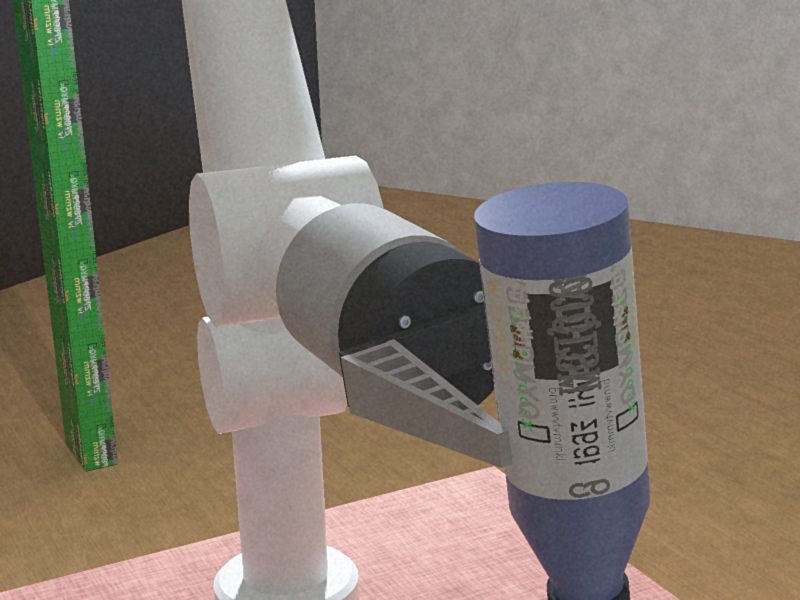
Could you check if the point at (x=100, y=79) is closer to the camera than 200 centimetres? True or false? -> False
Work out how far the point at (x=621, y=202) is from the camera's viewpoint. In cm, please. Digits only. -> 44.9
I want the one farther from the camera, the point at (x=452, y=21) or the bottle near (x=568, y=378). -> point at (x=452, y=21)
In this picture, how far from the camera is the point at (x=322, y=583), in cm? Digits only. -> 94.3
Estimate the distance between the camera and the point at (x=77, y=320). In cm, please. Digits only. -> 269.3
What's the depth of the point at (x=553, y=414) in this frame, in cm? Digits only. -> 45.6
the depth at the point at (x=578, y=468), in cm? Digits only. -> 46.3
